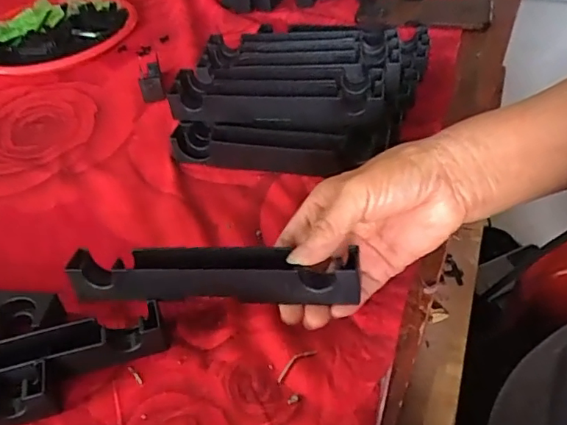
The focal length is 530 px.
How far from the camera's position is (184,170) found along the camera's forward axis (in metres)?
0.502

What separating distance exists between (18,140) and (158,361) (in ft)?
1.097

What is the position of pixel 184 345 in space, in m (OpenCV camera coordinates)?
(-0.068, 0.091, 0.363)

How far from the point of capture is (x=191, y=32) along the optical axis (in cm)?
67.4

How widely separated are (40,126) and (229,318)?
1.122 ft

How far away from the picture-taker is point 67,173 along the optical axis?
20.09 inches

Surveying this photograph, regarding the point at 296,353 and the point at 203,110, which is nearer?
the point at 296,353

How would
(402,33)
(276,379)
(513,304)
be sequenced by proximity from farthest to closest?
1. (402,33)
2. (513,304)
3. (276,379)

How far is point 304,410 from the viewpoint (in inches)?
12.70

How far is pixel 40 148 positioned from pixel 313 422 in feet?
1.309

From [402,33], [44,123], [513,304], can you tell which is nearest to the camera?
[513,304]

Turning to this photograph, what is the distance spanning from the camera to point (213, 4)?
725 millimetres

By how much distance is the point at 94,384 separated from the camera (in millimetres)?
344

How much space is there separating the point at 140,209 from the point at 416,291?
9.43 inches

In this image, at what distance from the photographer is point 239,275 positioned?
33.4 cm

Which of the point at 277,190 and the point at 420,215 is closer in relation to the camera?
the point at 420,215

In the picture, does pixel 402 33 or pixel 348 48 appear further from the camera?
pixel 402 33

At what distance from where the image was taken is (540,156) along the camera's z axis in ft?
1.115

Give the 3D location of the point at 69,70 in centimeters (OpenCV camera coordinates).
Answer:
(-25.8, -17.2, 63.0)

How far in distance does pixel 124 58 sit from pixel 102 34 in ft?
0.139

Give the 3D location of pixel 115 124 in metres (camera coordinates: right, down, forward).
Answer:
(-0.182, -0.095, 0.567)

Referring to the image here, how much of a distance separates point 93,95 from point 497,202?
1.495ft

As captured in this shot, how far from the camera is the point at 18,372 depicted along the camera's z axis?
32.9cm
